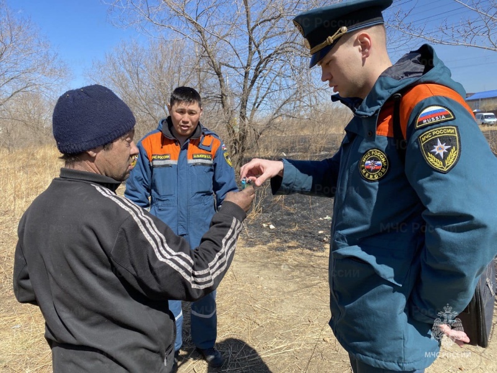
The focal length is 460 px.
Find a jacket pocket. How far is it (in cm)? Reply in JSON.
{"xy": [374, 258], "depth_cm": 140.2}
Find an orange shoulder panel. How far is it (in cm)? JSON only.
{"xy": [410, 106], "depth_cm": 131.3}
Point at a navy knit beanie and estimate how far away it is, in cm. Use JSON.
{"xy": [89, 119], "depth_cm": 140.6}
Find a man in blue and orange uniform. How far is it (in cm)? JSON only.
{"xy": [184, 196], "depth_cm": 261.1}
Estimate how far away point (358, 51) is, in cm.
147.0
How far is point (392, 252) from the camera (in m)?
1.387
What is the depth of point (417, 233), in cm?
138.2
